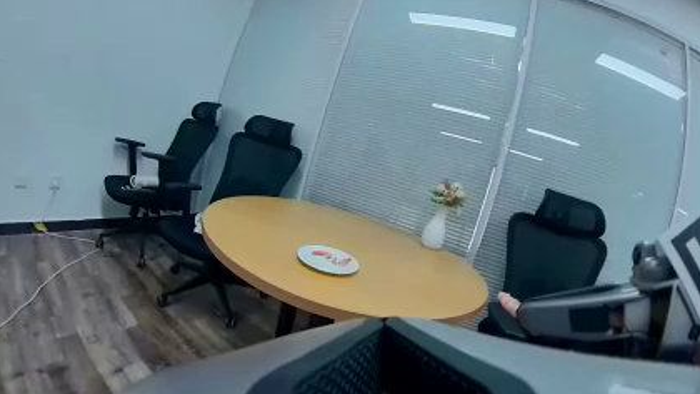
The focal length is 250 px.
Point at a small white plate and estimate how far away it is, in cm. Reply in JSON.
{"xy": [325, 259], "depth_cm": 58.6}
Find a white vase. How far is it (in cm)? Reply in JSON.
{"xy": [432, 237], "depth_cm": 104.0}
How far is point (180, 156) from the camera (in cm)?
157.1
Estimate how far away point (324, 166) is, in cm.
149.6
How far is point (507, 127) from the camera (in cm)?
115.9
